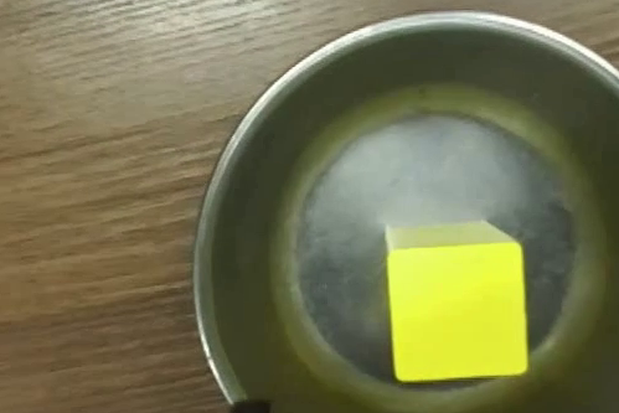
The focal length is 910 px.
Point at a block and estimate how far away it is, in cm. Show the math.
Location: (457, 315)
Edges: (387, 307), (525, 297)
Apparent size = sqrt((525 - 387)**2 + (307 - 297)**2) = 138 px
True size ~ 2.8 cm
Depth = focal length * true size / apparent size = 910 * 2.8 / 138 = 18.5 cm
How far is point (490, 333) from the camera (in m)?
0.186
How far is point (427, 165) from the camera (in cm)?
25.5
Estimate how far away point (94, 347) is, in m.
0.273
